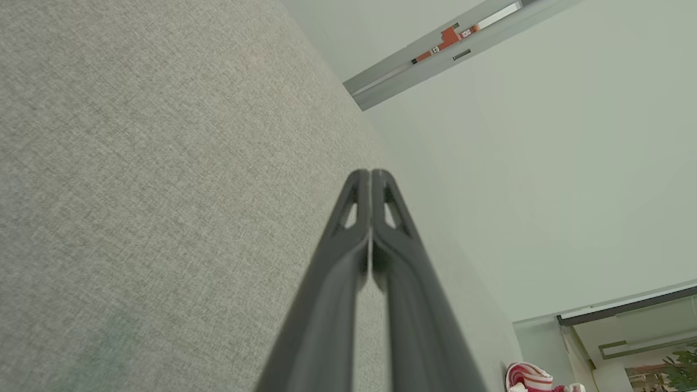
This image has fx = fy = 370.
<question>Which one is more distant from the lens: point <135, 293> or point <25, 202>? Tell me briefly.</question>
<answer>Point <135, 293>, by depth.</answer>
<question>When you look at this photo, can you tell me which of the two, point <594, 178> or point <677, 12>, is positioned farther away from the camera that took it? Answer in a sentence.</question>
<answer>The farther one is point <594, 178>.</answer>
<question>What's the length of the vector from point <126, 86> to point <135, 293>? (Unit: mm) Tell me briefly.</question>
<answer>roughly 103 mm</answer>
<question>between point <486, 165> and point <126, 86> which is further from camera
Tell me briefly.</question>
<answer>point <486, 165></answer>
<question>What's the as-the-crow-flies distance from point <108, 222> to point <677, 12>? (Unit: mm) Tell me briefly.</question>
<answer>approx 876 mm</answer>
